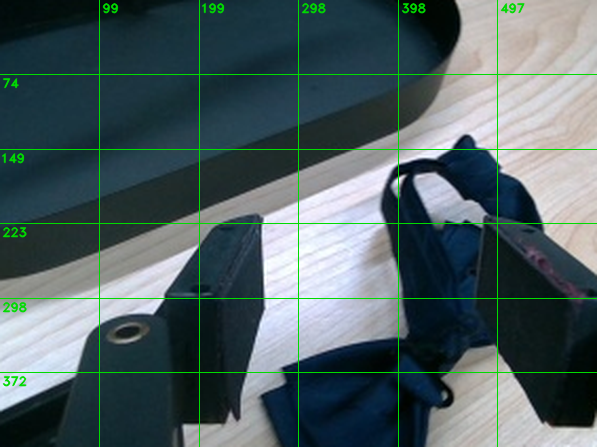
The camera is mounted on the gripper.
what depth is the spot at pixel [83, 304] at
16.6 cm.
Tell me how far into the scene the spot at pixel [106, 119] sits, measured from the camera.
21.7 cm.
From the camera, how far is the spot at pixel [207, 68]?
24.0 cm.
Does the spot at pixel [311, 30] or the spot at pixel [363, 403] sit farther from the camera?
The spot at pixel [311, 30].
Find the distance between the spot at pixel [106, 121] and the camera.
21.6 cm.
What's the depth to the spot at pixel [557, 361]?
7.0 cm.
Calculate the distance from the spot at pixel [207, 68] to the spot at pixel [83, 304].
13.4 cm.
